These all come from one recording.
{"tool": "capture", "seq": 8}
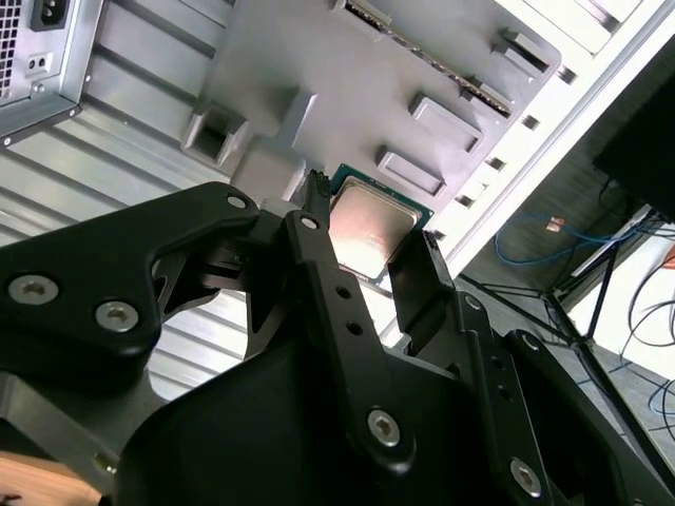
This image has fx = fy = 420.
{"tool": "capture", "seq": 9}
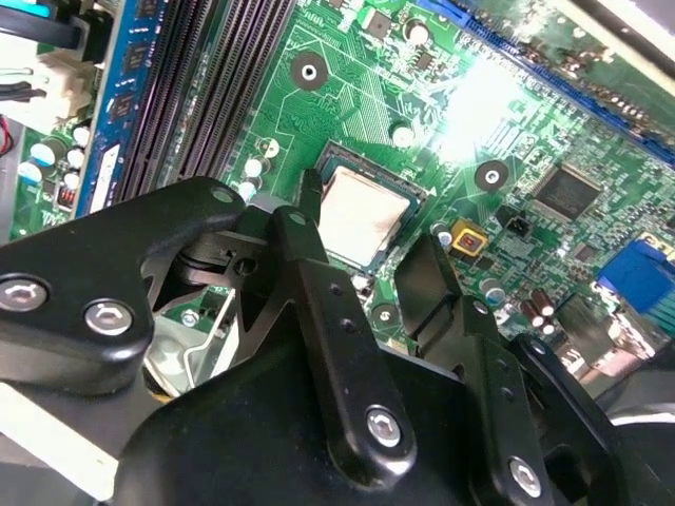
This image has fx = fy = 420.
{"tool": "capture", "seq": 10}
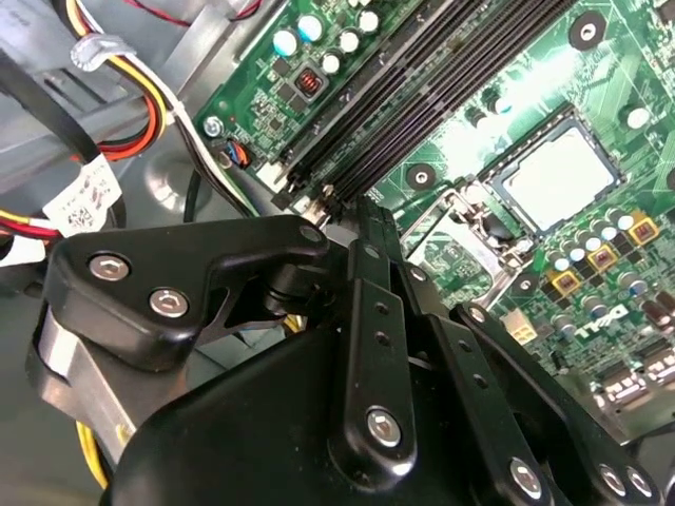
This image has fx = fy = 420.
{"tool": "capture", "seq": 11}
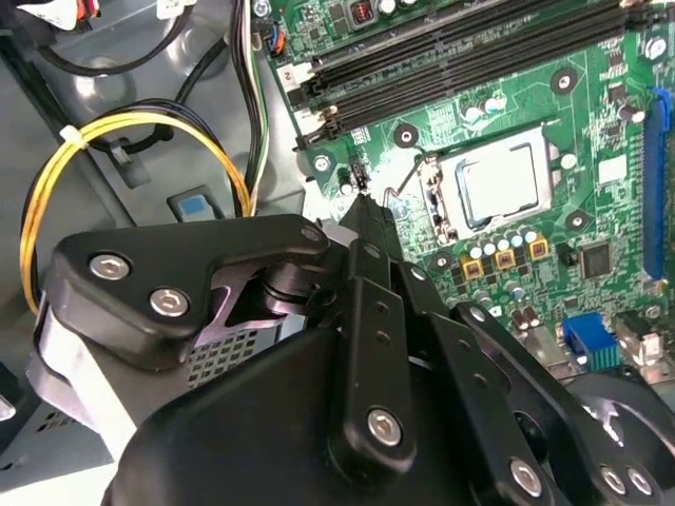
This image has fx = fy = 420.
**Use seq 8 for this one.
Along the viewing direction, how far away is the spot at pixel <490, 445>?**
It's about 0.073 m away.

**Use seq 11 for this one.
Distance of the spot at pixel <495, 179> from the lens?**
0.208 m, roughly.

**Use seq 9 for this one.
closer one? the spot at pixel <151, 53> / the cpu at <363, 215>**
Going with the spot at pixel <151, 53>.

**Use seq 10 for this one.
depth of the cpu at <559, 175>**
I'd estimate 0.162 m.

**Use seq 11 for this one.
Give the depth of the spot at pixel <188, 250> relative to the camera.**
Depth: 0.087 m.

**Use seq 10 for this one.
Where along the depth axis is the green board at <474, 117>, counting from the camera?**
It's about 0.159 m away.

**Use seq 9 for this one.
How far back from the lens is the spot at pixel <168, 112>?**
Maybe 0.138 m.

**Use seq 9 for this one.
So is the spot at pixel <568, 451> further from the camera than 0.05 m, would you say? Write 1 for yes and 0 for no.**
1

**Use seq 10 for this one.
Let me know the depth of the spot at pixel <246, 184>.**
Looks like 0.182 m.

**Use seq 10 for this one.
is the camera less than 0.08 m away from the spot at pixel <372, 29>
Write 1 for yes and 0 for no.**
0

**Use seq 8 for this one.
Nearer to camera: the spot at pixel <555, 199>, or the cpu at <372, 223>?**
Looks like the cpu at <372, 223>.

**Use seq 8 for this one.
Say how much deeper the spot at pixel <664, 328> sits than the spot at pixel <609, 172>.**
By about 0.250 m.

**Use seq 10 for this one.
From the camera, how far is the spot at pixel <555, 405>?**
0.096 m or so.

